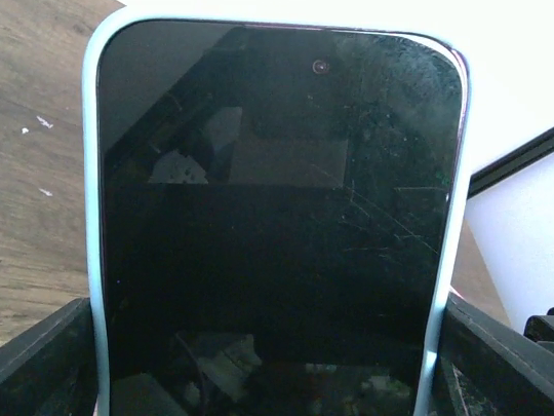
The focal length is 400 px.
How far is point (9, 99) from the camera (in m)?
0.341
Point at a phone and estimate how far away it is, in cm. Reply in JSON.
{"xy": [278, 180], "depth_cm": 7.8}
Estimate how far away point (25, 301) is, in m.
0.265
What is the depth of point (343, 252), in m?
0.081
